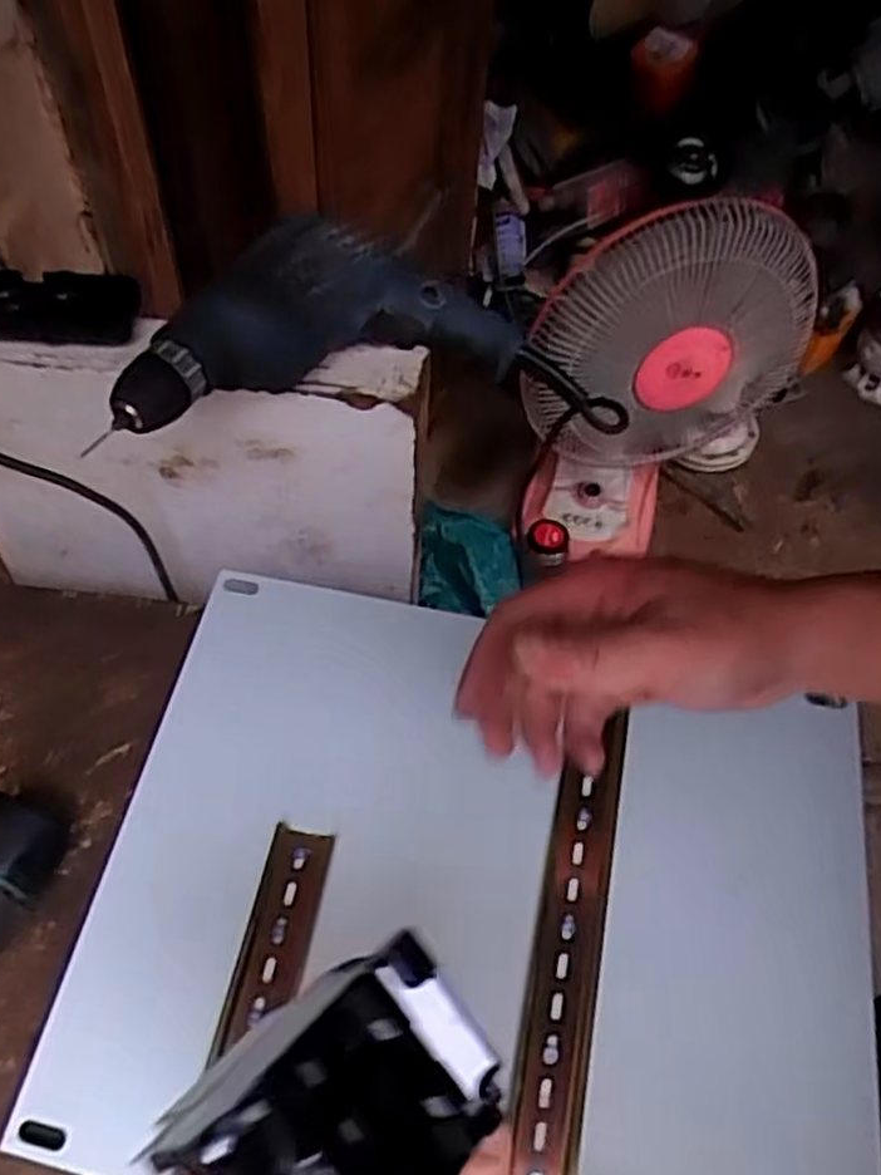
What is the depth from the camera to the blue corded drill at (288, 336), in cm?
54.1
